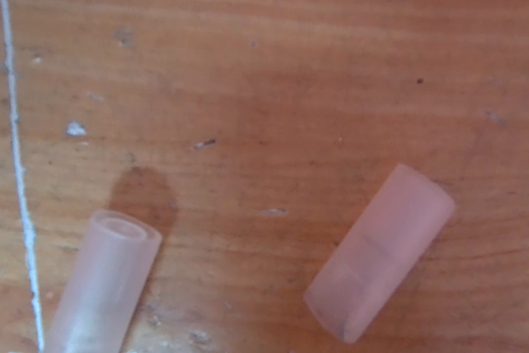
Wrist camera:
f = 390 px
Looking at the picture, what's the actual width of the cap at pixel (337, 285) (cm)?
1.6 cm
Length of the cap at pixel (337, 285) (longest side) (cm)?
4.0 cm
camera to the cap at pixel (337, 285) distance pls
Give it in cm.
8.8 cm
